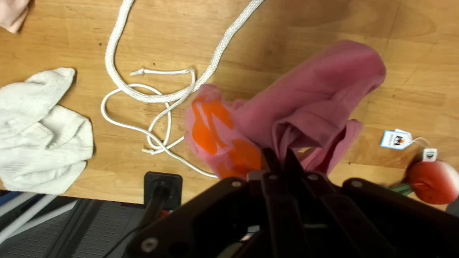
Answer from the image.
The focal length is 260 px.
object length the small white tag located at (396, 141) - 5.7 centimetres
the white cloth located at (47, 143) depth estimate - 45.1 centimetres
lens-to-small white tag located at (396, 141) distance - 49.5 centimetres
the small white tag located at (396, 141) measured width - 3.4 centimetres
